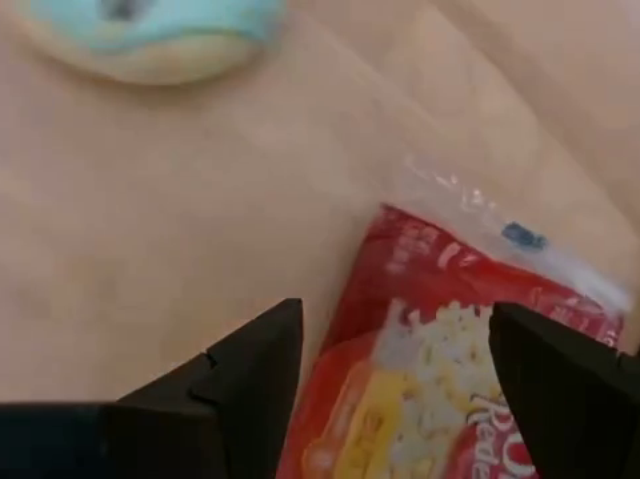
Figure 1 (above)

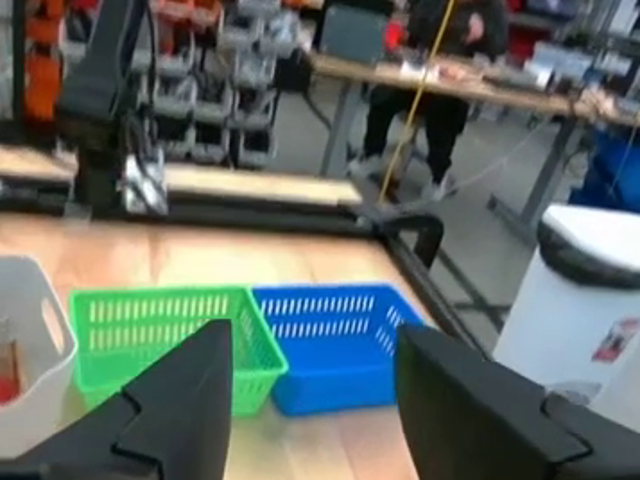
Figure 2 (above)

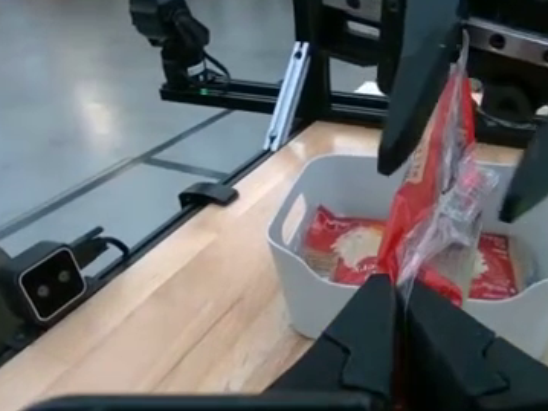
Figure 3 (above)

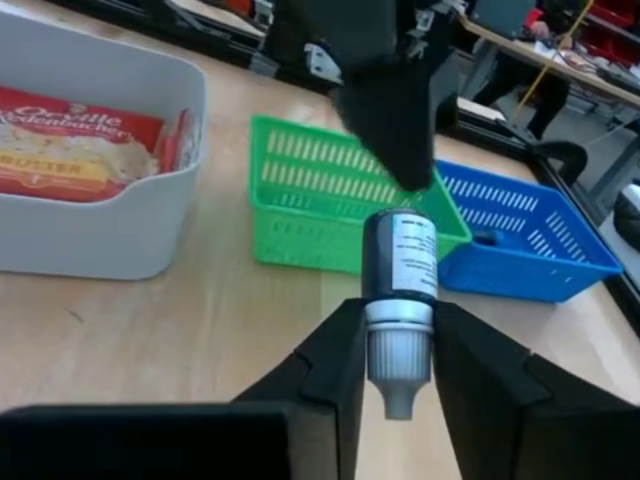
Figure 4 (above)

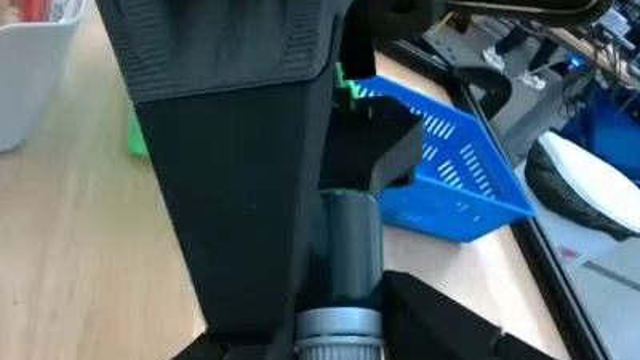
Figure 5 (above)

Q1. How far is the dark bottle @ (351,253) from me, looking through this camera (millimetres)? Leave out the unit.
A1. 98

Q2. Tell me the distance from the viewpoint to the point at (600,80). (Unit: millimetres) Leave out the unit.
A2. 2946

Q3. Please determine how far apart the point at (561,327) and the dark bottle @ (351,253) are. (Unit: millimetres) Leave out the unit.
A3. 377

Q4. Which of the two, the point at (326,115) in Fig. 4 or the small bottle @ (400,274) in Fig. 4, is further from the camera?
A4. point at (326,115) in Fig. 4

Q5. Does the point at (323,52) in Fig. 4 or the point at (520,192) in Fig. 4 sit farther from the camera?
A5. point at (323,52) in Fig. 4

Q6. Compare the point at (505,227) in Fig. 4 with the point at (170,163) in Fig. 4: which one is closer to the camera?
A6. point at (170,163) in Fig. 4

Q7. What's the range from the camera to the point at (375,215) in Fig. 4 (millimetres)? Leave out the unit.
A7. 107

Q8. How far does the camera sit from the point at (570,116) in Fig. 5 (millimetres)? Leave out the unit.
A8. 3207

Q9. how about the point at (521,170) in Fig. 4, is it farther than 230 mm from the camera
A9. yes

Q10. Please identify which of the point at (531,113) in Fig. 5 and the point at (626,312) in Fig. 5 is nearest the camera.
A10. point at (626,312) in Fig. 5

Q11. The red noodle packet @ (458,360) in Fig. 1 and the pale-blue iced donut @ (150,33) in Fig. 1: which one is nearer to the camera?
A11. pale-blue iced donut

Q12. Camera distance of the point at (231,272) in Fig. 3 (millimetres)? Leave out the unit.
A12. 420

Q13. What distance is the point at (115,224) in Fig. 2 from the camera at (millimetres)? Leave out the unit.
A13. 656

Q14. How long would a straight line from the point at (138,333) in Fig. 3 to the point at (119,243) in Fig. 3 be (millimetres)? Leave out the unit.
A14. 107

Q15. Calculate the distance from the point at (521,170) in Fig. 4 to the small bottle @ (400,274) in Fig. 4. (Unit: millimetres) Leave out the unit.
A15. 546

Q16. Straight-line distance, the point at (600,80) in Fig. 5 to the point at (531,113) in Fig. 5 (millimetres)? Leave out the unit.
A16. 379

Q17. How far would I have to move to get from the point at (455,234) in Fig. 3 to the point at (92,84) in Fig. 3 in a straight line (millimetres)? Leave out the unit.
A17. 3803

